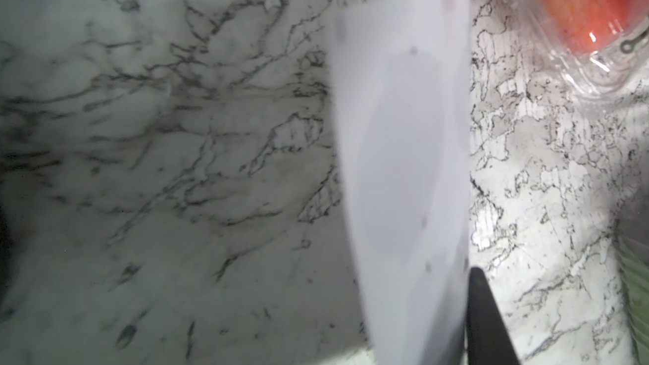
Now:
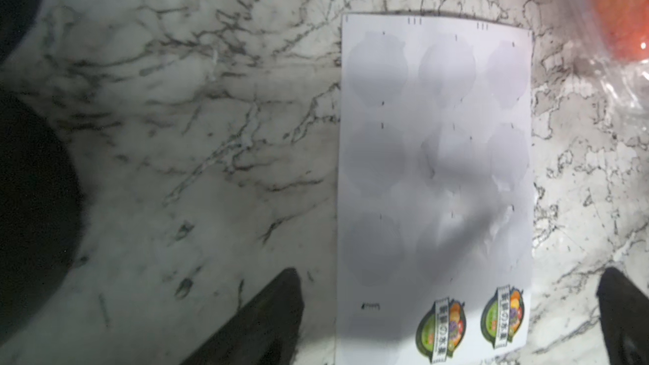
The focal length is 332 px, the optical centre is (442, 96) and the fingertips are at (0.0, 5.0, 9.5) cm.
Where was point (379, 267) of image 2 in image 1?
[337, 297]
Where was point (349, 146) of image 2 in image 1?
[309, 176]
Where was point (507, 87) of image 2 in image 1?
[464, 112]
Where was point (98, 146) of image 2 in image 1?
[32, 187]
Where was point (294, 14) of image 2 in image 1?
[253, 46]
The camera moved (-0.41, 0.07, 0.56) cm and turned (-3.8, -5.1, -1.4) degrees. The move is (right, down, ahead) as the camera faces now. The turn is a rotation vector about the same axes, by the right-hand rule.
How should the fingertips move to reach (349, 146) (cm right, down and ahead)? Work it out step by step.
Same point in image 1: (309, 176)
Lens distortion: small
Corrected for the turn = (309, 176) rotated by (3.8, 5.1, 1.4) degrees = (342, 148)
Parallax in x = 342 − 349 = -7 px, too small to triangulate
Estimated depth ≈ 11.1 cm
Right of the camera = (x − centre x) × depth / focal length = (349 − 442) × 11.1 / 332 = -3.1 cm
Down from the camera = (y − centre y) × depth / focal length = (146 − 96) × 11.1 / 332 = 1.7 cm
Offset = (right, down, depth) − fingertips = (-3.1, 1.7, 11.1) − (0.0, 5.0, 9.5) = (-3.1, -3.3, 1.6) cm
Between the fingers? no
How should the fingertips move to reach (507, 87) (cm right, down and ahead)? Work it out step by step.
Same point in image 1: (464, 112)
Lens distortion: small
Corrected for the turn = (464, 112) rotated by (3.8, 5.1, 1.4) degrees = (494, 91)
Parallax in x = 494 − 507 = -13 px
Pixels from centre = 494 − 442 = 52 px
Depth = (focal length × move right − pixels from centre × move ahead) / parallax = (332 × (-0.41) − 52 × 0.56) / (-13) = (-136.12 − 29.12) / (-13) = -165.24 / (-13) = 12.7 cm
Right of the camera = (x − centre x) × depth / focal length = (507 − 442) × 12.7 / 332 = 2.5 cm
Down from the camera = (y − centre y) × depth / focal length = (87 − 96) × 12.7 / 332 = -0.3 cm
Offset = (right, down, depth) − fingertips = (2.5, -0.3, 12.7) − (0.0, 5.0, 9.5) = (2.5, -5.3, 3.2) cm
Between the fingers? no
